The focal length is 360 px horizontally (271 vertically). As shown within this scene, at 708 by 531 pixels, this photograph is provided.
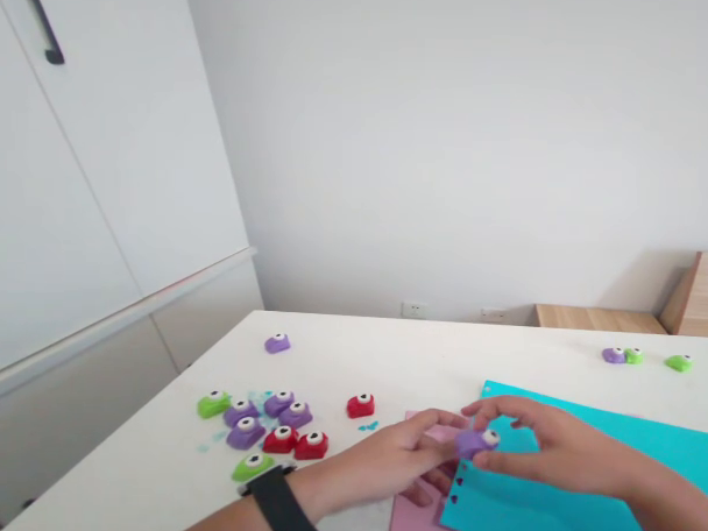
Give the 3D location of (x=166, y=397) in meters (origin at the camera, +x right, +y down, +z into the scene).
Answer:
(-0.227, 0.223, 0.550)

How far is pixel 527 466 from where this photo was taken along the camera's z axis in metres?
0.26

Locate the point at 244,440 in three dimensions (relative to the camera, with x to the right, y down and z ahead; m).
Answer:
(-0.112, 0.250, 0.440)

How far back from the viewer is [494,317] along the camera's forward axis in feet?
3.93

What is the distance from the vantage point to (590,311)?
108.0cm

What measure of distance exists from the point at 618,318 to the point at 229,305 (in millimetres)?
1206

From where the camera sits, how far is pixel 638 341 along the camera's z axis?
511 millimetres

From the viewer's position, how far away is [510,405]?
30.7cm

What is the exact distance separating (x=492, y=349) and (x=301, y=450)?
0.31 m

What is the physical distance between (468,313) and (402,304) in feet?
0.83

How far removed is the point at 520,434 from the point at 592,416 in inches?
7.96

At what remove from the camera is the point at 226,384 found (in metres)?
0.56

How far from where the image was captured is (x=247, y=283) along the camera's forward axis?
1.20 m

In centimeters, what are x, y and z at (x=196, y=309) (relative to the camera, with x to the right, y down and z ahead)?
(-36.8, 14.4, 104.4)

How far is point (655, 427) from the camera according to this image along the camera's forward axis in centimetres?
36.8

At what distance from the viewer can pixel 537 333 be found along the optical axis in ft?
1.87
